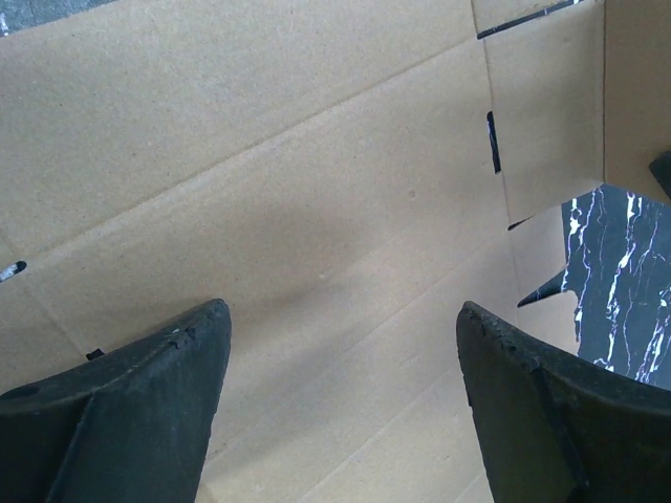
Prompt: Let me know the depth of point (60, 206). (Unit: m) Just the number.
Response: 0.120

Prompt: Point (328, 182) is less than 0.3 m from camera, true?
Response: yes

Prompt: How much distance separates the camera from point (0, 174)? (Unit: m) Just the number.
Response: 0.111

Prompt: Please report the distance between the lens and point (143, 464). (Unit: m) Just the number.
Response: 0.088

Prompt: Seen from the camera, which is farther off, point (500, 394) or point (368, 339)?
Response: point (368, 339)

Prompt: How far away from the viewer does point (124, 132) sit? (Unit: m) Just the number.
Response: 0.123

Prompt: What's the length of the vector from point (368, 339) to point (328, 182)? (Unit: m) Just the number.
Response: 0.070

